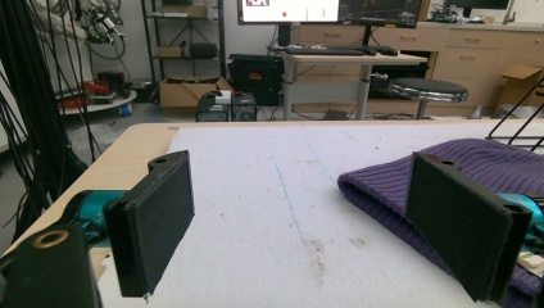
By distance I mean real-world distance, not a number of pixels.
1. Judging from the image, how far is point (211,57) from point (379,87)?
Approx. 165.5 cm.
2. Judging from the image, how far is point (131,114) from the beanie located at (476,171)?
Approx. 269.2 cm.
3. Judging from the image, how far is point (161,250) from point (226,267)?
Approx. 12.4 cm.
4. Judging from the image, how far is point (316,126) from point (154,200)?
Approx. 39.4 cm.
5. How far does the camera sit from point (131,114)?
Approx. 250.4 cm.
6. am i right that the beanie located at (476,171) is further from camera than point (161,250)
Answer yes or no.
Yes.
